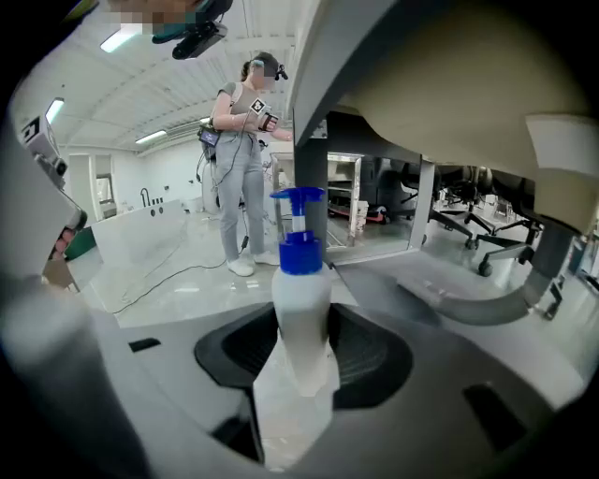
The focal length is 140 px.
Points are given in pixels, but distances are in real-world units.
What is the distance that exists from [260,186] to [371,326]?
3.180ft

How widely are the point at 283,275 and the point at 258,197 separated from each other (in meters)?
0.922

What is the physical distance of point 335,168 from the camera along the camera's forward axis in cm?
72.2

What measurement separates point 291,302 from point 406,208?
125.7cm

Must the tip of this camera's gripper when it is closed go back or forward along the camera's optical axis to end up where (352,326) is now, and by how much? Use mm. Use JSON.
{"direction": "back", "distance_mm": 36}

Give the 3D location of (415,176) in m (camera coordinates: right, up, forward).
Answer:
(0.642, 0.339, 0.644)

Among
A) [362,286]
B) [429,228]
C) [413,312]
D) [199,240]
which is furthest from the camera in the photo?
[199,240]

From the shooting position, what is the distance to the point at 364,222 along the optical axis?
0.849m

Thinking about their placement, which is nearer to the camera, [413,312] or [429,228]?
[413,312]

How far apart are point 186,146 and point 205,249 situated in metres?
4.617

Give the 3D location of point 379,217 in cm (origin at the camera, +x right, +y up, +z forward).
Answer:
(56.6, 13.3, 95.9)

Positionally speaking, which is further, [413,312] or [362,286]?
[362,286]

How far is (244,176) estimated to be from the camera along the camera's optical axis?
32.39 inches

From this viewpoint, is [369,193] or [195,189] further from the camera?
[195,189]

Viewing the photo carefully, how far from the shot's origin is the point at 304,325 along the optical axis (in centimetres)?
8.7

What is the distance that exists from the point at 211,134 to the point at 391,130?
2.939 ft

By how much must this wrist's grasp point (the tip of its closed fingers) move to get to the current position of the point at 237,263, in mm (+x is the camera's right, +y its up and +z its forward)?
(-485, -156, 884)

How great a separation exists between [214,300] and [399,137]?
1.033 m

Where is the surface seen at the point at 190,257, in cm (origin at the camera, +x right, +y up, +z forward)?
(-116.1, -23.0, 122.0)

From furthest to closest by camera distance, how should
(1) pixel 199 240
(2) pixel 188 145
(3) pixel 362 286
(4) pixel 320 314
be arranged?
(2) pixel 188 145 → (1) pixel 199 240 → (3) pixel 362 286 → (4) pixel 320 314

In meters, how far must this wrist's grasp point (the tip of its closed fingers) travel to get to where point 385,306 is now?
0.181

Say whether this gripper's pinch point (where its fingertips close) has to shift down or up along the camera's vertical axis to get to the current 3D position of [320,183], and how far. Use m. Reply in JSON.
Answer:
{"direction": "up", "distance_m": 0.152}

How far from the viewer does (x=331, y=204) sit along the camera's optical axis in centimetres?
130.7

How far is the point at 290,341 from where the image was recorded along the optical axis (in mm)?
94

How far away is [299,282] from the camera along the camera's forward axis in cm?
8.5

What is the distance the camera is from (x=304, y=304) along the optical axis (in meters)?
0.083

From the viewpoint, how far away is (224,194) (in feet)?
2.499
